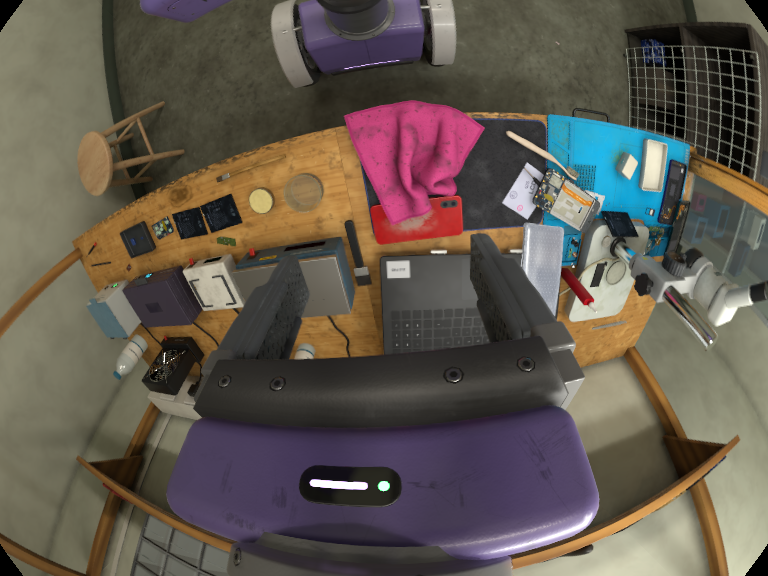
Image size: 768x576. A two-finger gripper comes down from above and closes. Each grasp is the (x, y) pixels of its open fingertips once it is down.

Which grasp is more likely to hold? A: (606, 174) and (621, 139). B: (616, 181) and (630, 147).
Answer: B

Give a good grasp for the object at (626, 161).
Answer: [[615, 183], [630, 145]]

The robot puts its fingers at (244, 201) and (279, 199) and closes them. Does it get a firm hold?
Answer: Yes

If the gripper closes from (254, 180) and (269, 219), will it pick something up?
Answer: Yes

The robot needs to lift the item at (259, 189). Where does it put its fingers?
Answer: [[251, 185], [273, 215]]

